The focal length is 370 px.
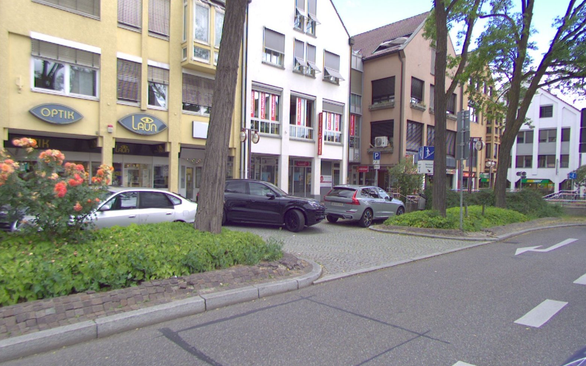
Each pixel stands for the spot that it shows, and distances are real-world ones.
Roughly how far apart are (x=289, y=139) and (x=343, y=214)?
9.87m

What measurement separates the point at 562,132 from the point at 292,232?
53218mm

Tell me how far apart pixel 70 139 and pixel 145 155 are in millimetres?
3748

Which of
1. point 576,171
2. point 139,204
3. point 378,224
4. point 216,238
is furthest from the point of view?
point 576,171

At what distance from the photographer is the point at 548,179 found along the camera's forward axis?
52578 mm

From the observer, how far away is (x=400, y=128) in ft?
95.3

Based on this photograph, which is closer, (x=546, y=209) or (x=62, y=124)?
(x=62, y=124)

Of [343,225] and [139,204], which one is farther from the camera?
[343,225]

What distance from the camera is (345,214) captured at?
49.3ft

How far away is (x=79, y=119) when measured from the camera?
15.2 meters

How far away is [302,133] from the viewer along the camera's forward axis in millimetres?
26580

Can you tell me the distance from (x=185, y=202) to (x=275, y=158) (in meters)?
14.5

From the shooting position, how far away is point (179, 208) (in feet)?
31.8

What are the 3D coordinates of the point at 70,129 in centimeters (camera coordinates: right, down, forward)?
(-927, -216, 1494)

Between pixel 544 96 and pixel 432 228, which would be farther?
pixel 544 96

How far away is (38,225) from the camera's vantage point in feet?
15.5

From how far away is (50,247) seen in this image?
4.61 meters

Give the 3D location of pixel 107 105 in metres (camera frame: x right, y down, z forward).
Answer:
(-8.17, -3.29, 15.87)

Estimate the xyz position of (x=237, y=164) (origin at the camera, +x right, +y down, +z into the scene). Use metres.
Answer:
(-3.16, -1.04, 20.89)

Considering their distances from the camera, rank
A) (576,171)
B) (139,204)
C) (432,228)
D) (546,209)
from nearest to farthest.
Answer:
(139,204) < (432,228) < (546,209) < (576,171)

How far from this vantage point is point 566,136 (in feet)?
179

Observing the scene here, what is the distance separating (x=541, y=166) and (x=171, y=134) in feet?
174

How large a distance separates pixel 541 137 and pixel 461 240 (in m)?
51.5
